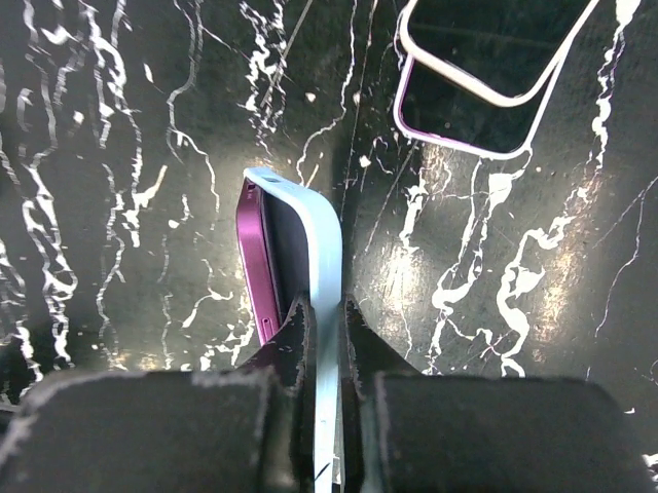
**Check whether the camera can see a light-blue case. Reply YES or NO.**
YES

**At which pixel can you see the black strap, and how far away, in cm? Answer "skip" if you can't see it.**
skip

